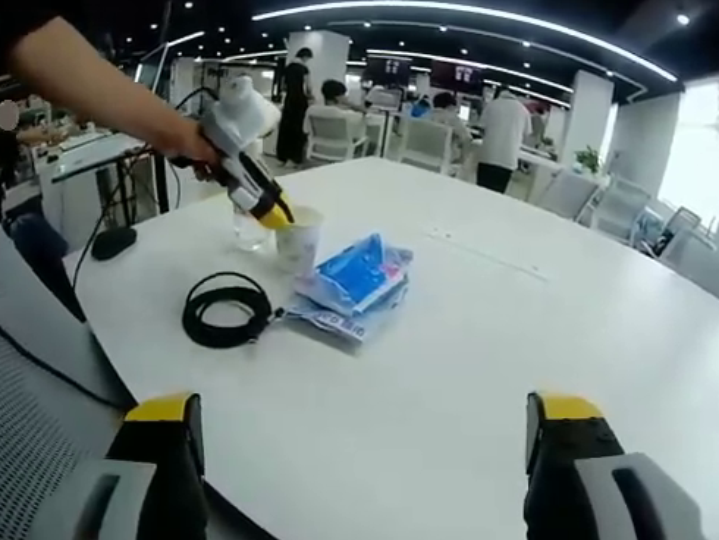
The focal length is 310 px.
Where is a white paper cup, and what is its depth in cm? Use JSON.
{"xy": [295, 241], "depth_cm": 41.9}
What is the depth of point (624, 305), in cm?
47.9
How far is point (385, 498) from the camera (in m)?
0.190
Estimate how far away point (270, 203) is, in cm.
36.6
